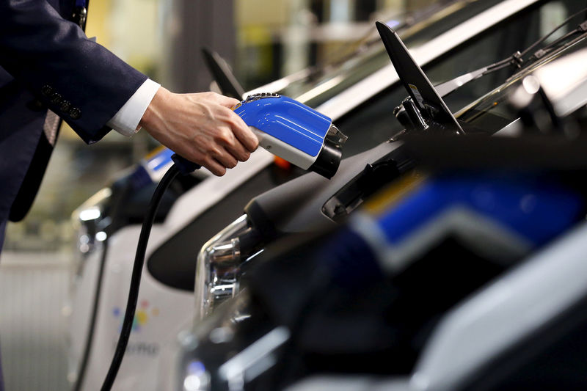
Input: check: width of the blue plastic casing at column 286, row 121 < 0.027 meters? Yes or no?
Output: No.
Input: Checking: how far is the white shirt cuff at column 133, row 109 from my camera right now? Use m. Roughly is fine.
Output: 1.7
